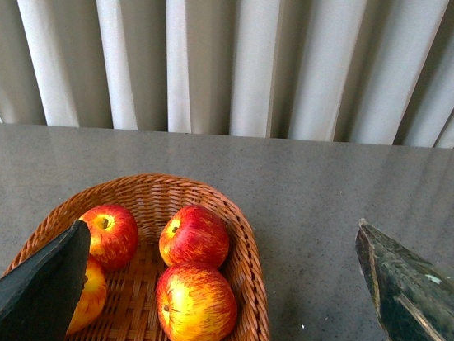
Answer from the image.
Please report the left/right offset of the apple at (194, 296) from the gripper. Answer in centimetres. 0.4 cm left
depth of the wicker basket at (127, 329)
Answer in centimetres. 31.2 cm
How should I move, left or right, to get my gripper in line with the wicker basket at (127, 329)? left
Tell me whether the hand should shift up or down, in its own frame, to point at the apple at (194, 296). down
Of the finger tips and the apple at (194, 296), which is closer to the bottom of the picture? the apple at (194, 296)
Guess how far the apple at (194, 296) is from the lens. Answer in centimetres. 26.5 cm
